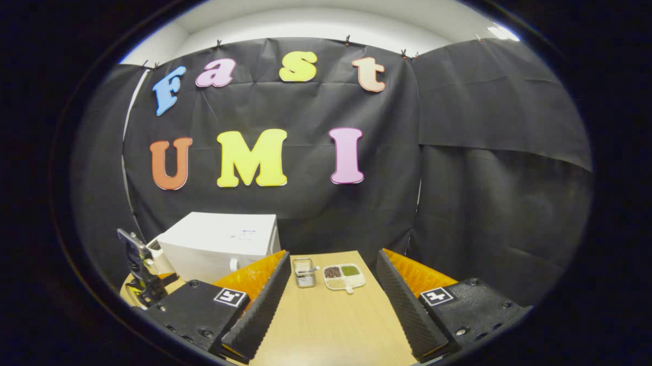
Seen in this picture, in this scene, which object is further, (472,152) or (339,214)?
(339,214)

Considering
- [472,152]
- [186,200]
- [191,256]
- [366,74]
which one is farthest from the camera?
[366,74]

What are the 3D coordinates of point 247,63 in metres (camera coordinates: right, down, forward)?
(-0.422, -0.731, 0.654)

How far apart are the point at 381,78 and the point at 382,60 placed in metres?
0.174

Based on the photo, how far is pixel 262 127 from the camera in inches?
29.77

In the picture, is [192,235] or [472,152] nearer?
[192,235]

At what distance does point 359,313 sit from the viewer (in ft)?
1.329

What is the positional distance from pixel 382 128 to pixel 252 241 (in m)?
0.819

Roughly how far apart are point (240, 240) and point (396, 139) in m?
0.889

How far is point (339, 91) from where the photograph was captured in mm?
770

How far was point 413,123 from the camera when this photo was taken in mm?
838

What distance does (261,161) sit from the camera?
0.787 m

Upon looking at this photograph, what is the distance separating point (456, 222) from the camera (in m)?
0.637

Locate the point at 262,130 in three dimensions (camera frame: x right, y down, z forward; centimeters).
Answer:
(-30.2, -28.3, 75.9)

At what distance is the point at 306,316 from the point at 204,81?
4.113 ft

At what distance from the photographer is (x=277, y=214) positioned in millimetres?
837

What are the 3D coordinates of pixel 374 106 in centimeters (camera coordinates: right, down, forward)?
(25.0, -45.2, 79.8)

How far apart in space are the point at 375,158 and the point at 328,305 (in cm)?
78.1

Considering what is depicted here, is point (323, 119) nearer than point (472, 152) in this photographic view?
No

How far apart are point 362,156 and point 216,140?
2.402ft

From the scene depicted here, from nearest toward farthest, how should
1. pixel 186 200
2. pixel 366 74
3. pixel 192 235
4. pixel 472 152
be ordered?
1. pixel 192 235
2. pixel 472 152
3. pixel 186 200
4. pixel 366 74

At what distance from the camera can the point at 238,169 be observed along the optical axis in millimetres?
766

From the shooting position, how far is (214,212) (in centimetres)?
74.3
